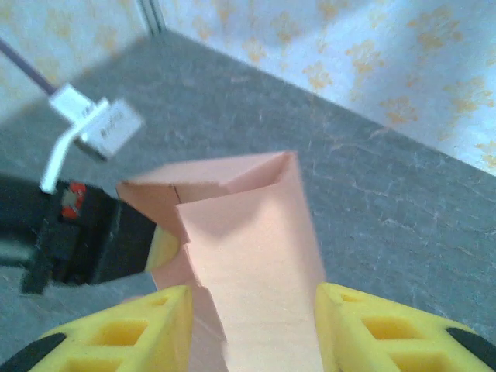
(1) The wallpaper seen at (407,63) within 0.2 m of the fingers' ends? Reply YES or NO.
Solution: NO
